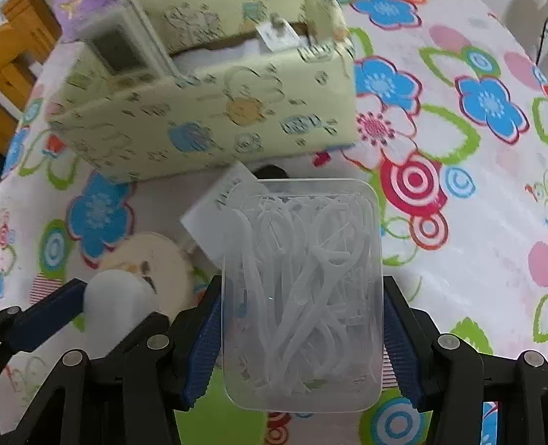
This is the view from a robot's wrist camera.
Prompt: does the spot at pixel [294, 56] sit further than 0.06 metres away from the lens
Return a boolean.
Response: true

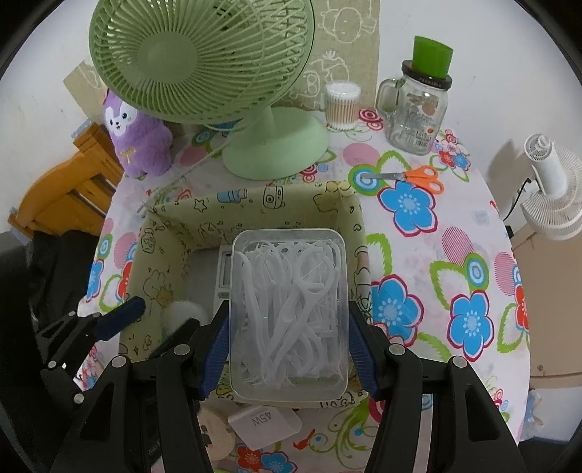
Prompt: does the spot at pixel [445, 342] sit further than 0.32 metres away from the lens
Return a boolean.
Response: false

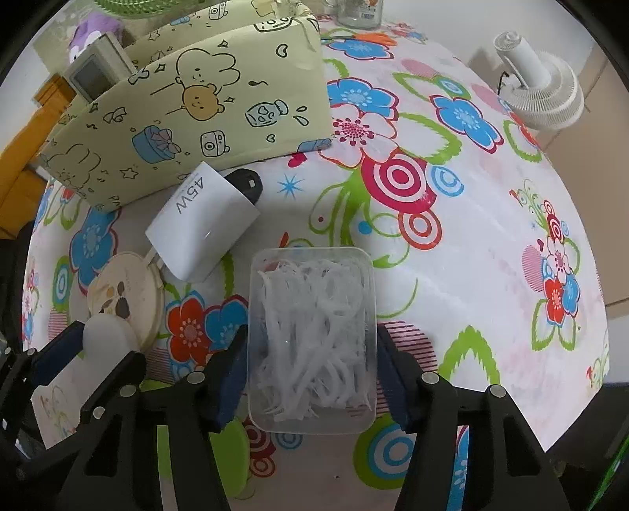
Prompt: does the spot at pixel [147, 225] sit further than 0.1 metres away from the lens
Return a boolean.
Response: true

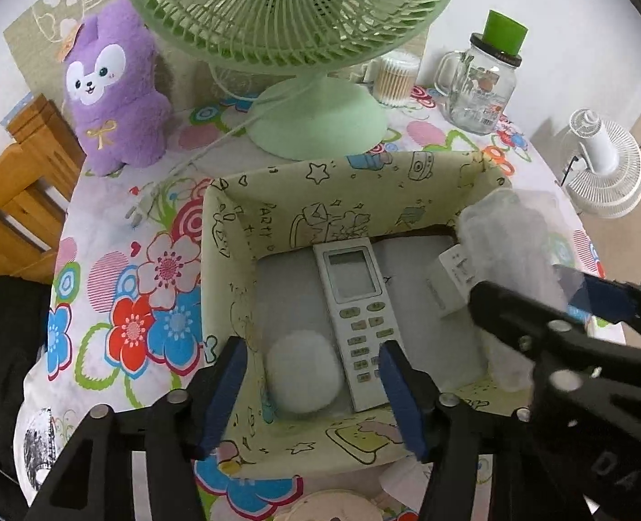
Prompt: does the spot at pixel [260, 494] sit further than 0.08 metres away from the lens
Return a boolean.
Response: true

